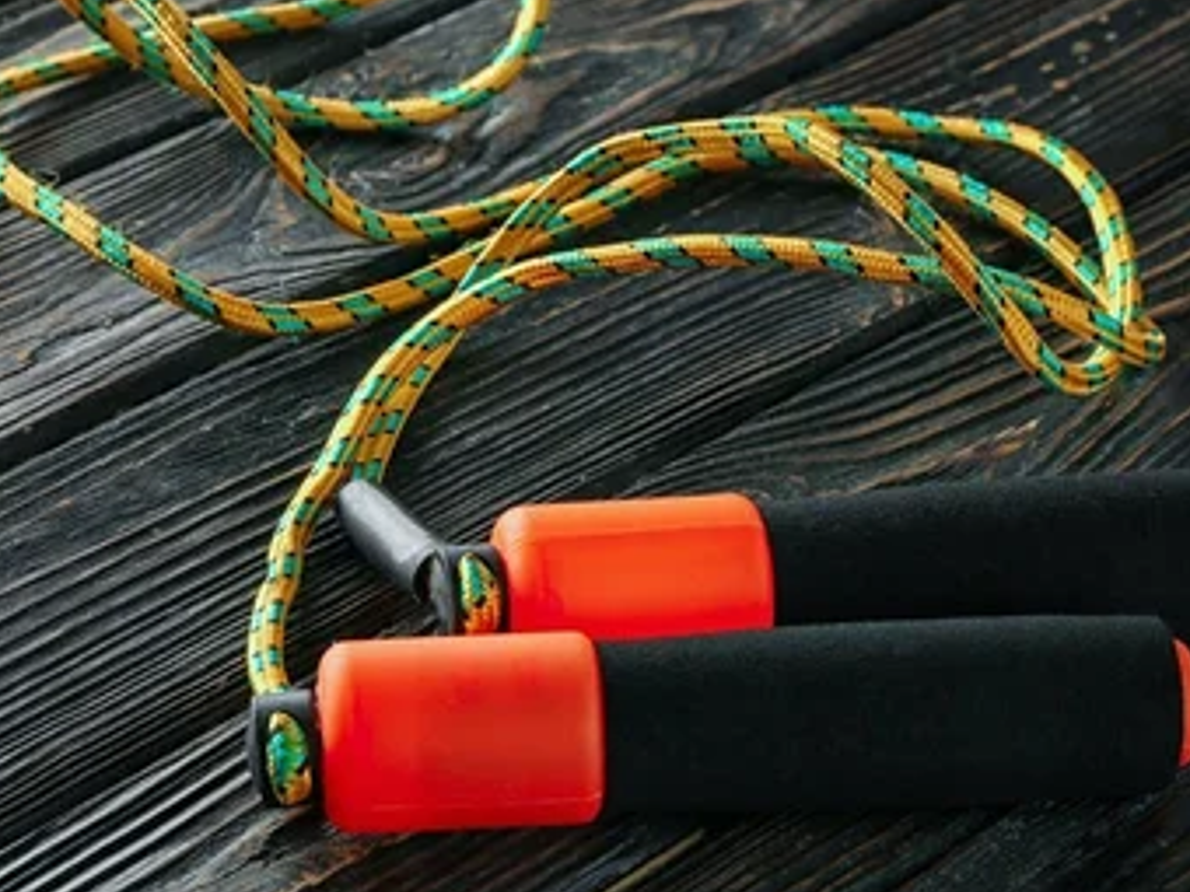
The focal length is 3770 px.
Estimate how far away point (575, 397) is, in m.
0.747
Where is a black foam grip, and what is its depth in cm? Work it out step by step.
Location: (890, 715)
Edge pixels: (603, 722), (1177, 701)
Apparent span = sqrt((1177 - 603)^2 + (722 - 701)^2) = 574 px
Actual span ≈ 9.9 cm
Distance = focal length * actual span / apparent span = 3770 * 9.9 / 574 = 65.0 cm
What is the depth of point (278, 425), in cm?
73.8
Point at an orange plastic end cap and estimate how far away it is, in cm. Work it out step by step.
Location: (460, 732)
Edge pixels: (320, 736), (600, 725)
Apparent span = sqrt((600 - 320)^2 + (736 - 725)^2) = 280 px
Actual span ≈ 4.8 cm
Distance = focal length * actual span / apparent span = 3770 * 4.8 / 280 = 64.6 cm
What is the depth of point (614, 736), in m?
0.642
